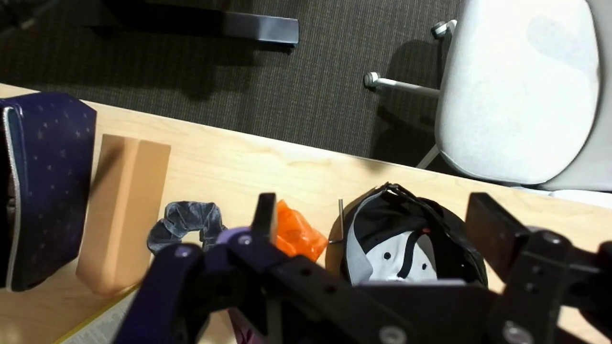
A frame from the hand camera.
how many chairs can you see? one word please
one
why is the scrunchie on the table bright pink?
it isn't pink, the scrunchie is a dark grey colour.
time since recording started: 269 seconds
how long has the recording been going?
269 seconds
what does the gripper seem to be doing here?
it looks like it's hovering over a table of assorted items, maybe about to pick one up, though which one isn't clear.
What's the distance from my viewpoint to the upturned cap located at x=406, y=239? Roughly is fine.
The upturned cap located at x=406, y=239 is at a depth of 49 cm.
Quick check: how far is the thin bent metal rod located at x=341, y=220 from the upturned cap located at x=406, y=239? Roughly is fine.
The straight-line distance between the thin bent metal rod located at x=341, y=220 and the upturned cap located at x=406, y=239 is 10 cm.
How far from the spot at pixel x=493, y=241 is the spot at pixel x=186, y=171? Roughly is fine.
The direct distance between the spot at pixel x=186, y=171 and the spot at pixel x=493, y=241 works out to 36 cm.
